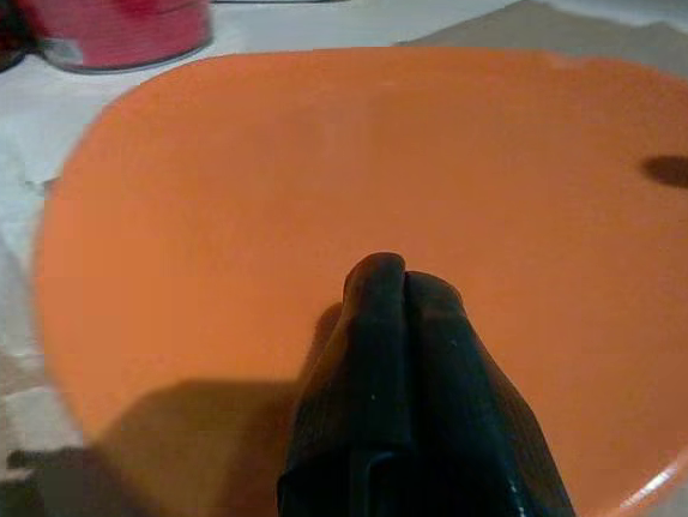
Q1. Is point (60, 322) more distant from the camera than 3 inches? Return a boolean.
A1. true

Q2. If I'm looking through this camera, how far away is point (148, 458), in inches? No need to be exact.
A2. approximately 4 inches

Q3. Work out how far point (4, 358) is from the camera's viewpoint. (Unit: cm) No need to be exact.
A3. approximately 13 centimeters

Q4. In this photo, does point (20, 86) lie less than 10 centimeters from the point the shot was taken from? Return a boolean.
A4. false

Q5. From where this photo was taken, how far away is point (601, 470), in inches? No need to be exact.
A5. approximately 3 inches

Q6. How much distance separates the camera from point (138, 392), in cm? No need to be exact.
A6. approximately 10 centimeters

